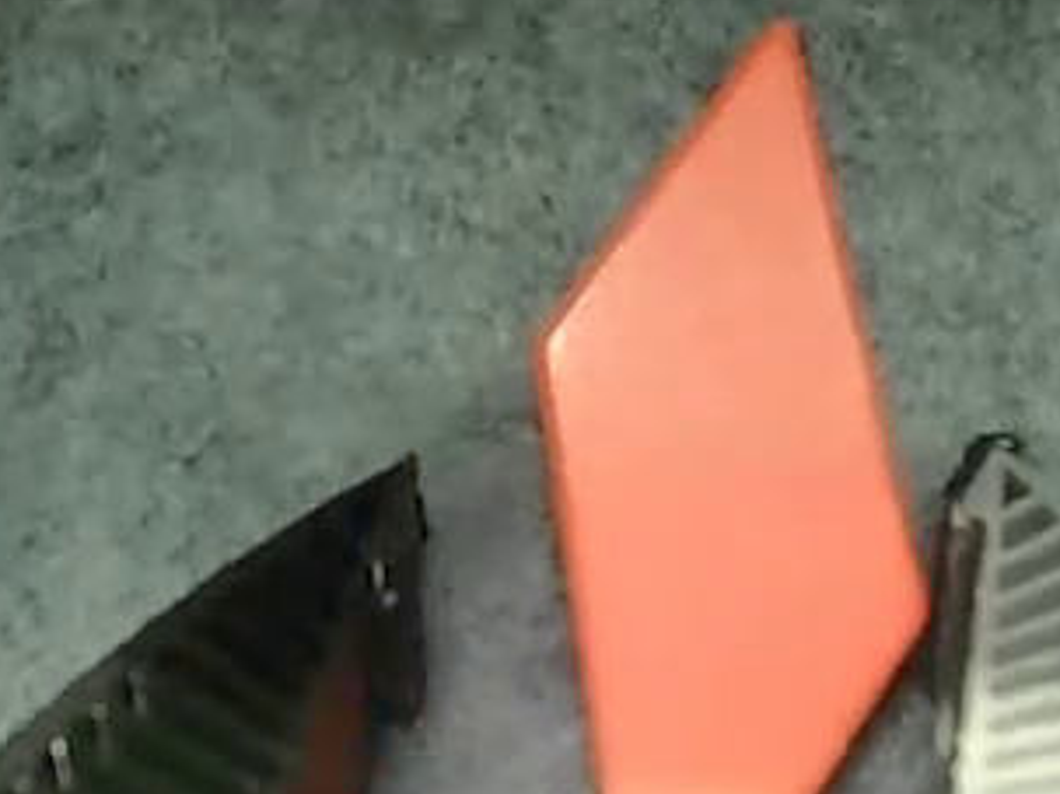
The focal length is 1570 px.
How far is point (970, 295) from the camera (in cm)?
11.3
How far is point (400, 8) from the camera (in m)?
0.121
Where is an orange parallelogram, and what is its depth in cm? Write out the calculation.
Location: (725, 473)
Opposite edges: (565, 552), (900, 502)
Size in the image = √((900 − 565)² + (552 − 502)²) = 339 px
Real size ≈ 2.2 cm
Distance = focal length × real size ÷ size in the image = 1570 × 2.2 ÷ 339 = 10.2 cm
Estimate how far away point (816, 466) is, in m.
0.104
